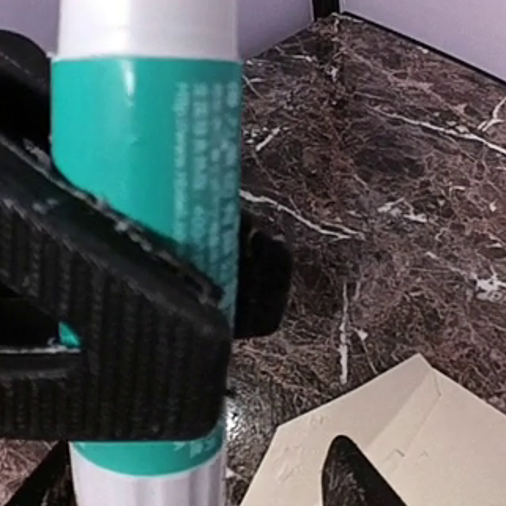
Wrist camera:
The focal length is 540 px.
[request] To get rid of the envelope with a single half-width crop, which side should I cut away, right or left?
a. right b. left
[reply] a. right
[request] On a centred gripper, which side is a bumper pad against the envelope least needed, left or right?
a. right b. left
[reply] b. left
